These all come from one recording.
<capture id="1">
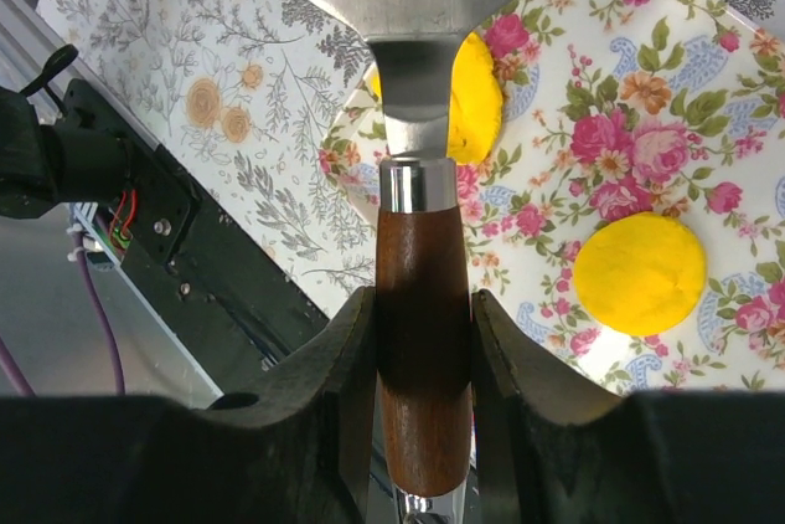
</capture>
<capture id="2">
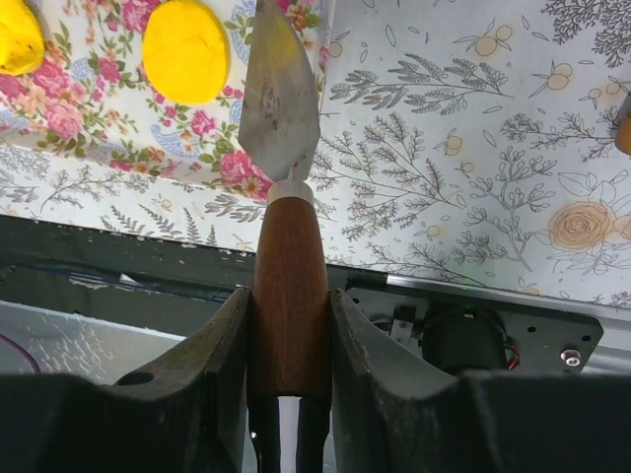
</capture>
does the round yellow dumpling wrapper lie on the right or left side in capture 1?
Right.

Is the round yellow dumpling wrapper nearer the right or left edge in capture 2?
Left.

